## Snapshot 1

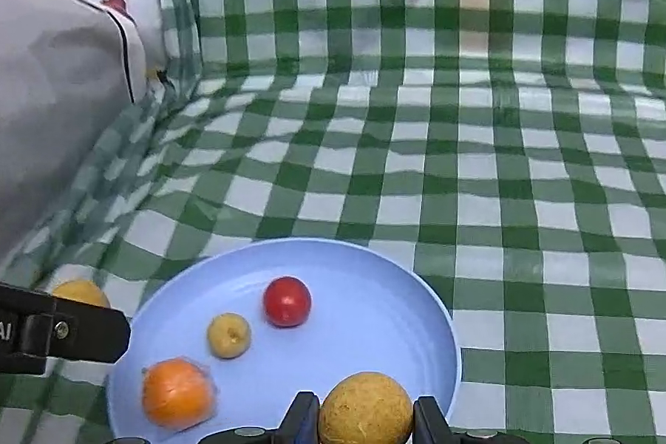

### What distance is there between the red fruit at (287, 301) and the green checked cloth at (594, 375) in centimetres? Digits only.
18.7

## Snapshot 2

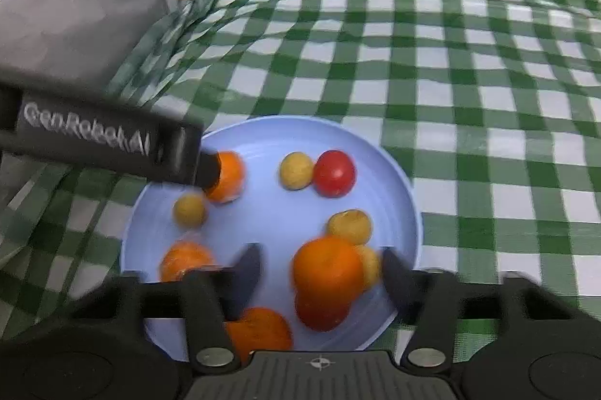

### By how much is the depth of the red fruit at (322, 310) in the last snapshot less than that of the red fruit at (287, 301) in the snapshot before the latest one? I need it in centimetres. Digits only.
14.9

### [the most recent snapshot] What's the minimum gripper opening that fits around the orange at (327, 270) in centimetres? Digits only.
3.8

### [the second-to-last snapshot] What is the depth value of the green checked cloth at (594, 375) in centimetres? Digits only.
30.2

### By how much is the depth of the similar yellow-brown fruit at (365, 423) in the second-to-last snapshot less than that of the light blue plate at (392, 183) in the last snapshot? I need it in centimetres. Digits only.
10.1

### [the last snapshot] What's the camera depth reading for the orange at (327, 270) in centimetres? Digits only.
17.7

